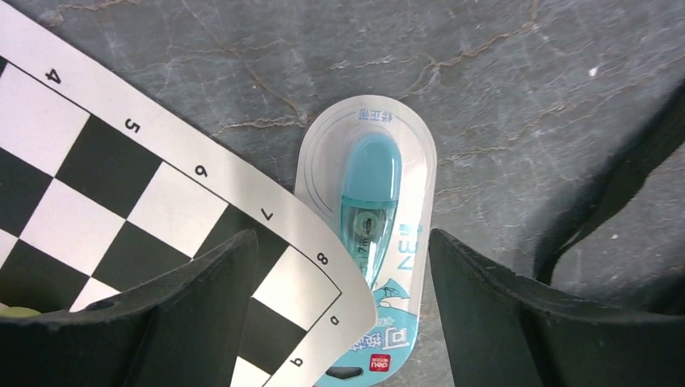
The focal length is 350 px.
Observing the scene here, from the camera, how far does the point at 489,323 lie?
0.086 m

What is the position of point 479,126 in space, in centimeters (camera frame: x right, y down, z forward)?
(6.8, -3.5, 17.9)

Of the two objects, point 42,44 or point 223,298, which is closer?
point 223,298

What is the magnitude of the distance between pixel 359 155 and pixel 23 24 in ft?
0.507

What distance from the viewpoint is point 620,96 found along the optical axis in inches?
7.18

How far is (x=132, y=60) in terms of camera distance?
15.7 cm

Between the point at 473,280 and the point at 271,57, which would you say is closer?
the point at 473,280

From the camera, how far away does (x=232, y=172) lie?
17.2 centimetres

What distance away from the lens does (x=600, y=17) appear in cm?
17.1

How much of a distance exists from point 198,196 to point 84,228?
0.193 feet

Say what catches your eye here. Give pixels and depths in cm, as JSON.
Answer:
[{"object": "package", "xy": [367, 218], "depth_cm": 16.5}, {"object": "checkerboard mat", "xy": [122, 202], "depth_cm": 17.0}]

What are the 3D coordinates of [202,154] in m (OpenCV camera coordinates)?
(-0.071, -0.019, 0.168)

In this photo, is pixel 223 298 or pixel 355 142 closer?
pixel 223 298

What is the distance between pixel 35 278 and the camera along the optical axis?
6.90 inches

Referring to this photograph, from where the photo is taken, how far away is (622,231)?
0.664ft

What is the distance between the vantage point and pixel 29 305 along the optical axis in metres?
0.179

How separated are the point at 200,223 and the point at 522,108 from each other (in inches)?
6.88

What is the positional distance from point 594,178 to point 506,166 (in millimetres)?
54
